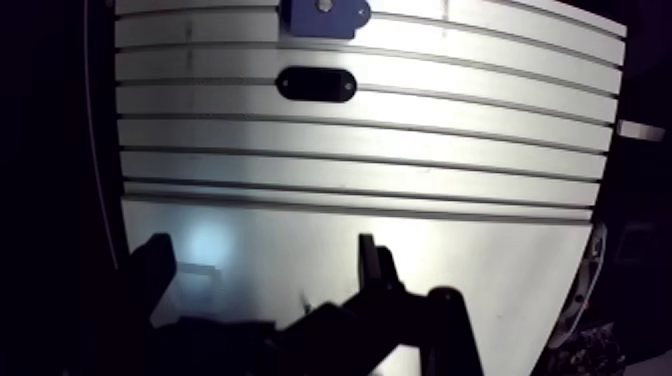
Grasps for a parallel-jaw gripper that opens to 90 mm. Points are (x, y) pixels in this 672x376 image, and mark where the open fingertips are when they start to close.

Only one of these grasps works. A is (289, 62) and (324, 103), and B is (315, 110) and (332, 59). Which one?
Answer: B

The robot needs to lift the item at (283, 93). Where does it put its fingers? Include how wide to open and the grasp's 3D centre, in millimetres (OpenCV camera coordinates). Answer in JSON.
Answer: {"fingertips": [[315, 110], [318, 59]], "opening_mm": 68, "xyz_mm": [-20, -149, 491]}

